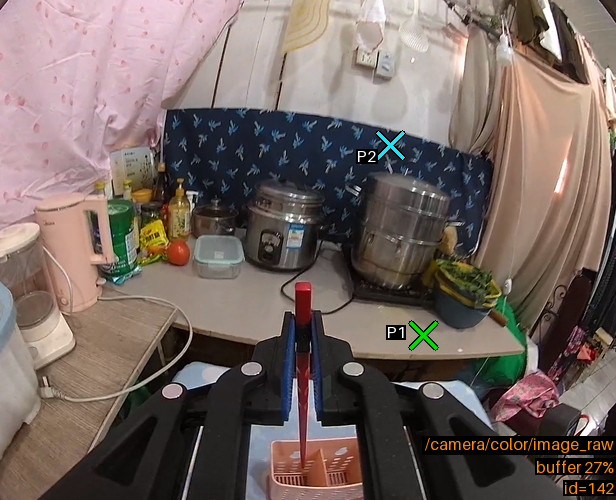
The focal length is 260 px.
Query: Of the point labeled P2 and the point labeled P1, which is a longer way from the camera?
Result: The point labeled P2
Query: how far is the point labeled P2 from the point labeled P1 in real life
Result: Around 0.712 m
